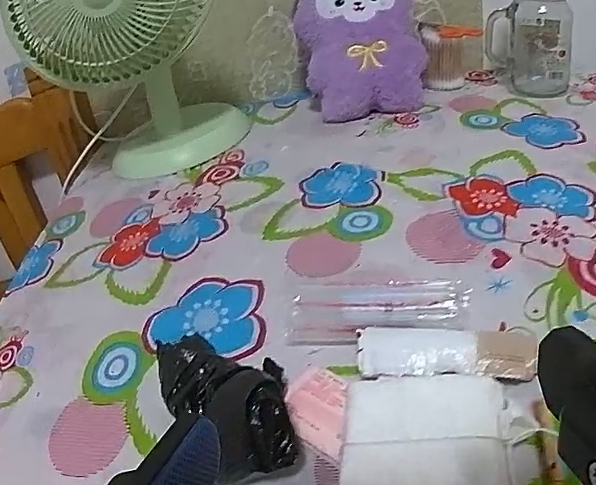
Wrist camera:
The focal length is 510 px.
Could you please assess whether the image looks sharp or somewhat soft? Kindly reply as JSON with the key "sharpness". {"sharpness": "somewhat soft"}
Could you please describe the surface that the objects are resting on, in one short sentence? They are resting on a table covered with a colourful floral-patterned cloth or sheet.
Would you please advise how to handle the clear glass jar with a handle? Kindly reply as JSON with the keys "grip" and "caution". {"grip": "hold it securely by the handle or around the body", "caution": "move it gently and set it down softly, as glass can break"}
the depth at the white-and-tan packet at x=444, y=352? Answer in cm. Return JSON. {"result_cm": 23.6}
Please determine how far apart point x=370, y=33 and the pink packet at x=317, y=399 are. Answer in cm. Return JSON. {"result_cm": 42.2}
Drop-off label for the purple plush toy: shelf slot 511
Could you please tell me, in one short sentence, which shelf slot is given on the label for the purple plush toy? The label gives shelf slot 511 for the purple plush toy.
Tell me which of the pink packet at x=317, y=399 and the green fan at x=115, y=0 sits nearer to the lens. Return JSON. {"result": "pink packet"}
